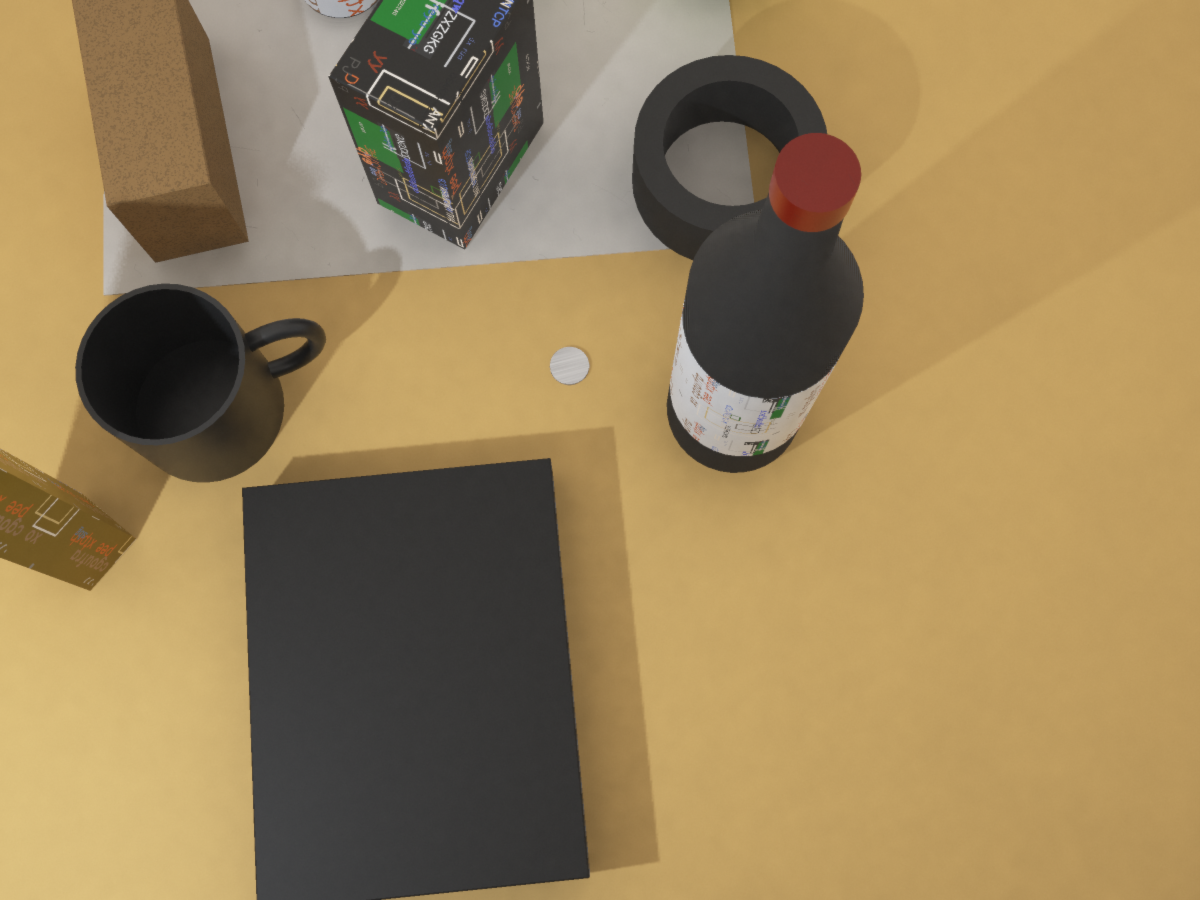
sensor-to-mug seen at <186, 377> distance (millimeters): 754
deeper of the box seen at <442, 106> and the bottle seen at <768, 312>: box
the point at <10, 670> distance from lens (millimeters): 718
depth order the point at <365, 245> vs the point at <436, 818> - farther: point at <365, 245>
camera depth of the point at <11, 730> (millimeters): 711
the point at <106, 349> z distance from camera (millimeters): 696
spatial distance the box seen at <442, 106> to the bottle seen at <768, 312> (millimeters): 206
